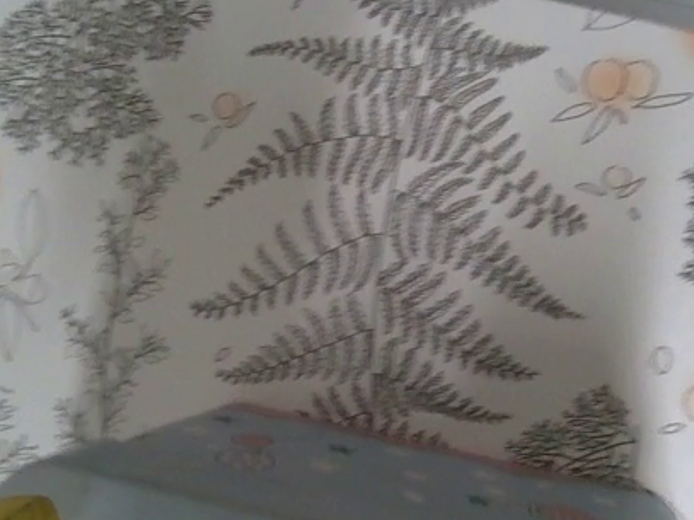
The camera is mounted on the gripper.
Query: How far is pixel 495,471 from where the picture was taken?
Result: About 155 mm
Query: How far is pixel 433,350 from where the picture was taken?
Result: About 168 mm
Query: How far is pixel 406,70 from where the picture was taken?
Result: About 174 mm
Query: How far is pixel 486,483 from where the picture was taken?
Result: About 142 mm
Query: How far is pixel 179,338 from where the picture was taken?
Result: About 185 mm
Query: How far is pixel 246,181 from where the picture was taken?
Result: About 183 mm
